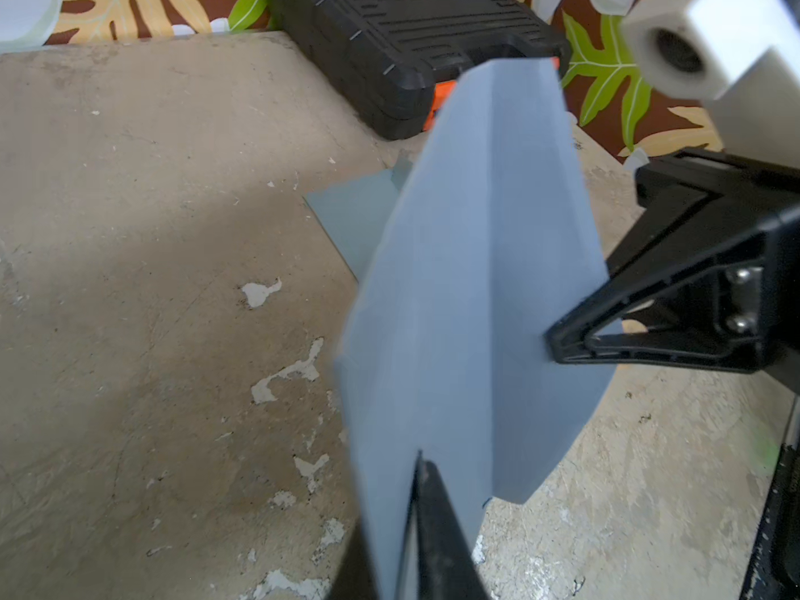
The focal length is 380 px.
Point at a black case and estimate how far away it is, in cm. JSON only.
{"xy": [396, 22], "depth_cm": 44.3}
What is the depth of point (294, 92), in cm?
44.6
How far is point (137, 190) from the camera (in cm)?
31.6
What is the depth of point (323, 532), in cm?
22.7
